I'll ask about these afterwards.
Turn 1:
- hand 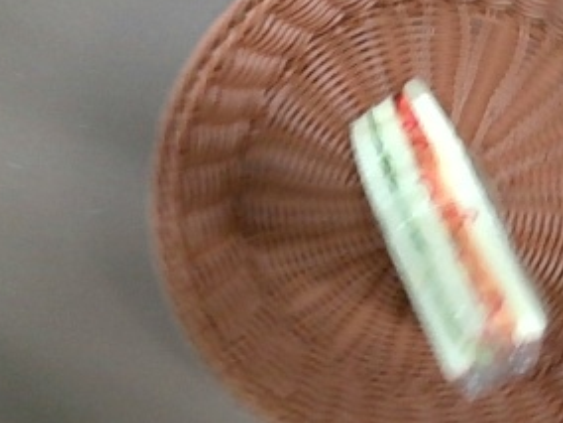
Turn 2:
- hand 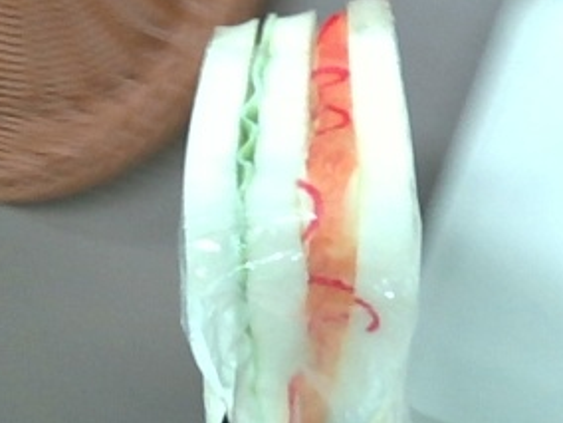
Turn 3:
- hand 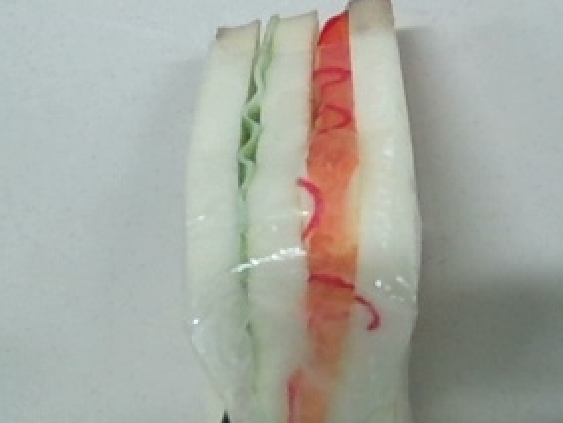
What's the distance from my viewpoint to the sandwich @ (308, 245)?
0.140 metres.
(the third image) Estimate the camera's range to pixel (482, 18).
Its depth is about 0.206 metres.
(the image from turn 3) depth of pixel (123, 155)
I'd estimate 0.230 metres.
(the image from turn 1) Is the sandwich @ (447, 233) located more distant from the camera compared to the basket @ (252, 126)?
No.
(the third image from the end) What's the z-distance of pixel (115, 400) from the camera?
Somewhere near 0.489 metres.
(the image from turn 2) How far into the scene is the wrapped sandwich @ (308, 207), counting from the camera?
The depth is 0.141 metres.
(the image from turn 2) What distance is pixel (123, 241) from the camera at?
Depth: 0.442 metres.
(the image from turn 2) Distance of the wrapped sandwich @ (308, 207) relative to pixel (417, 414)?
Roughly 0.309 metres.
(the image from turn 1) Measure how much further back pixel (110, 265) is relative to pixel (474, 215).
Depth difference is 0.131 metres.
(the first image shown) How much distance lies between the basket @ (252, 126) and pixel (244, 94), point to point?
Somewhere around 0.022 metres.
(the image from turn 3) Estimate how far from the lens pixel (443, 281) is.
Depth: 0.214 metres.
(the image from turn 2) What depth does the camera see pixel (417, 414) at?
It's 0.420 metres away.
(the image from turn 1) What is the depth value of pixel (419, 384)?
Approximately 0.448 metres.
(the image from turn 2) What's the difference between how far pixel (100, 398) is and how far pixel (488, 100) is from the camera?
Just about 0.080 metres.
